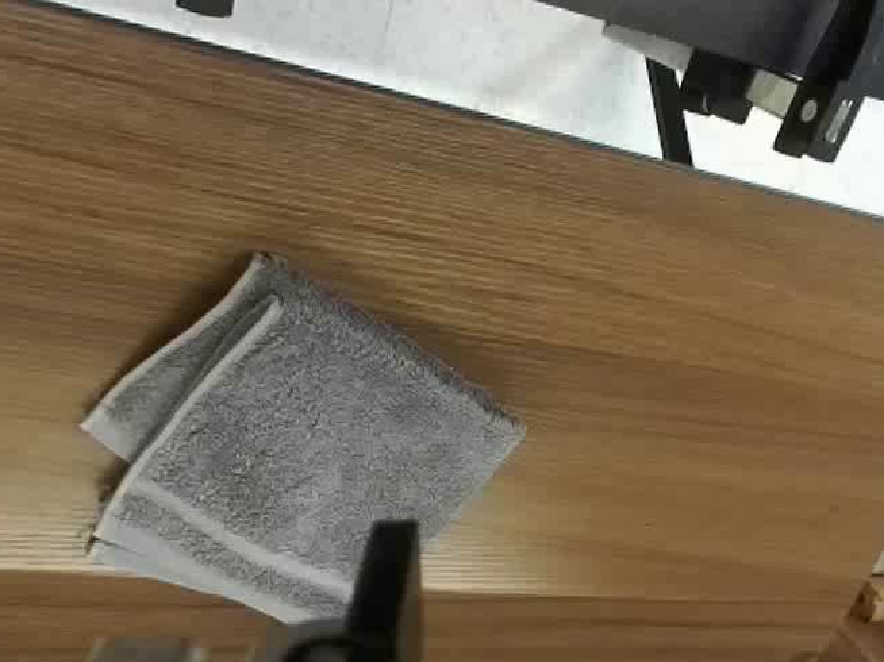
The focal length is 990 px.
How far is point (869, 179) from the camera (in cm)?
146.8
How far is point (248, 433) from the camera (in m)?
0.510
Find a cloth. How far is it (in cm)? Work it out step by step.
Pixel: (293, 427)
Edge pixels: (165, 579), (395, 332)
Span in the image = √((395 − 165)² + (579 − 332)²) = 338 px
Real span ≈ 18.9 cm
Depth = focal length × real span / span in the image = 990 × 18.9 / 338 = 55.4 cm
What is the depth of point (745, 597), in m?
0.703
